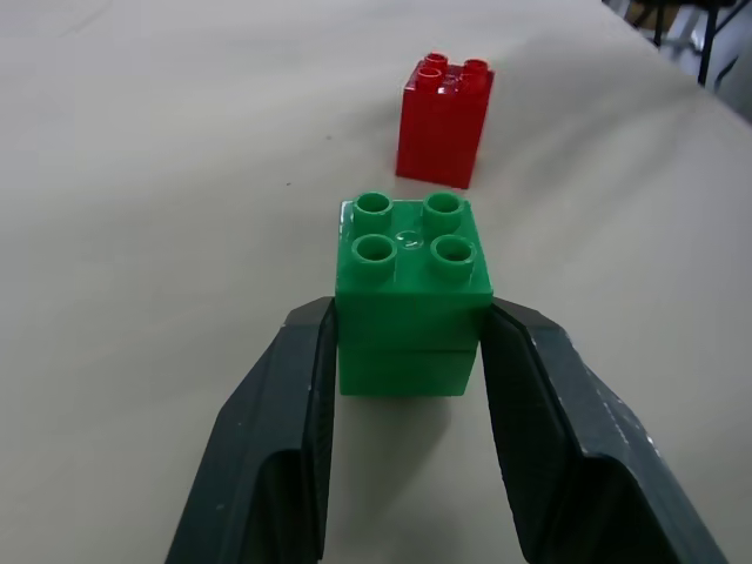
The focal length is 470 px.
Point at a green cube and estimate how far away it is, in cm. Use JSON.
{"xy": [414, 283], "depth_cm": 9.3}
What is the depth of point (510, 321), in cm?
8.6
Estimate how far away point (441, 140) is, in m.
0.17
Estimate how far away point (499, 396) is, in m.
0.09
